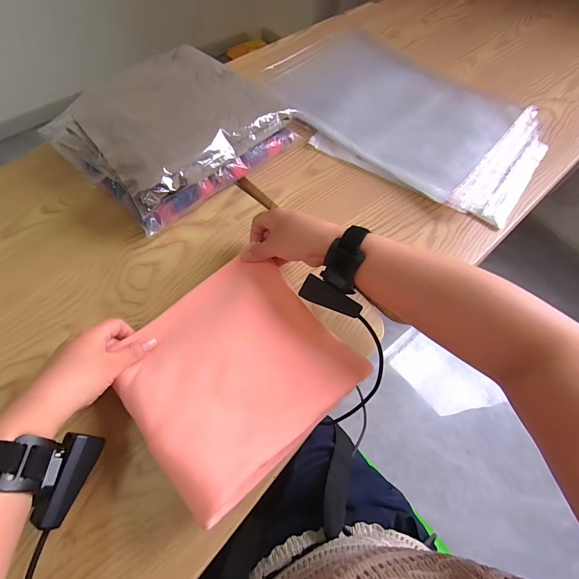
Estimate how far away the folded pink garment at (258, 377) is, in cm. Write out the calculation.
Edge pixels: (155, 460), (312, 313)
True size ~ 21.7 cm
Apparent size = sqrt((312 - 155)**2 + (460 - 313)**2) = 215 px
Focal length ~ 320 px
Distance = focal length * true size / apparent size = 320 * 21.7 / 215 = 32.3 cm
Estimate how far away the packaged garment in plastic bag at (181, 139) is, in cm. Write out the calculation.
Edge pixels: (39, 129), (293, 139)
True size ~ 37.9 cm
Apparent size = sqrt((293 - 39)**2 + (139 - 129)**2) = 254 px
Distance = focal length * true size / apparent size = 320 * 37.9 / 254 = 47.7 cm
